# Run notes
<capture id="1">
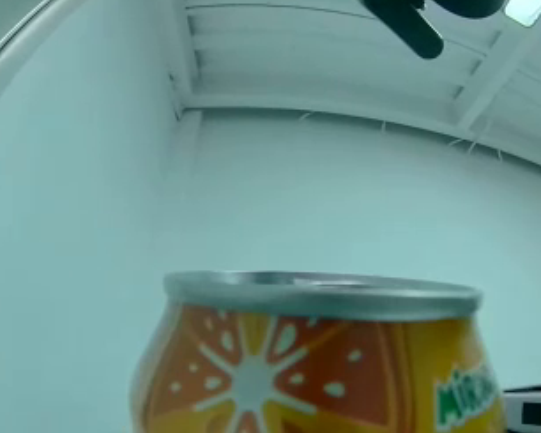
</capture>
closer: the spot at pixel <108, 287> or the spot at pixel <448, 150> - The spot at pixel <108, 287>
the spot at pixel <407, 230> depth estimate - 1.56 m
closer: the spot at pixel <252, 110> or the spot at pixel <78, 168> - The spot at pixel <78, 168>
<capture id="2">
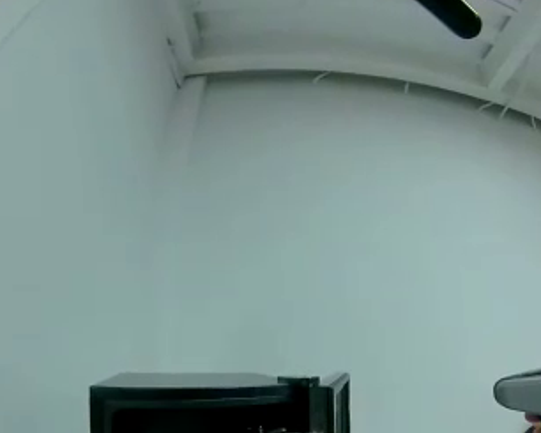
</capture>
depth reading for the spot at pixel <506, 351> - 0.95 m
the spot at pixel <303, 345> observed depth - 1.04 m
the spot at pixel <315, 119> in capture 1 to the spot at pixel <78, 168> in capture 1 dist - 1.52 m
